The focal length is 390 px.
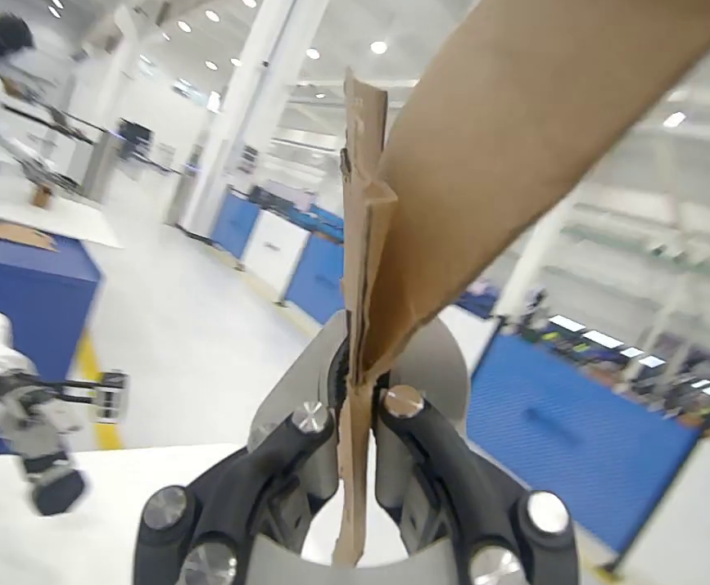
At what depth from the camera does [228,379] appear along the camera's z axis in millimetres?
2919

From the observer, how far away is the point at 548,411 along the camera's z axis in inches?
115.44

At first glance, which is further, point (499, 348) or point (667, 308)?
point (667, 308)

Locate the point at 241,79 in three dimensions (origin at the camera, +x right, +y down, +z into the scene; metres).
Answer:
(-1.286, -2.527, 4.674)

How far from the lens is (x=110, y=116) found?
6007mm

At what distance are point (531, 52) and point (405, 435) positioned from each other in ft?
0.253

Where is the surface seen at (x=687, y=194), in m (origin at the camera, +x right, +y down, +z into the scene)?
(3.738, -1.098, 4.334)

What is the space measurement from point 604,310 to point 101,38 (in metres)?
8.417

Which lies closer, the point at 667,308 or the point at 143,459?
the point at 143,459

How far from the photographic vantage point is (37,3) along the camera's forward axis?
18.302ft

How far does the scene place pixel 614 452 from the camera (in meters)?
2.604

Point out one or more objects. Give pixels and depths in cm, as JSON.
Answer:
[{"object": "cardboard", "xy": [507, 138], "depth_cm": 7.2}]

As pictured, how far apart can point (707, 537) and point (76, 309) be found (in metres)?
3.445

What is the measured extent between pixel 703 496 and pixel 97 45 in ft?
29.894

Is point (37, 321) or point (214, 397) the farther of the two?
point (214, 397)

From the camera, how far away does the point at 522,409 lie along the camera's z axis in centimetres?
305.0

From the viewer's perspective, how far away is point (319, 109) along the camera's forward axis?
6.459 metres

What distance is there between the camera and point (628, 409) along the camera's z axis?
263.9 cm
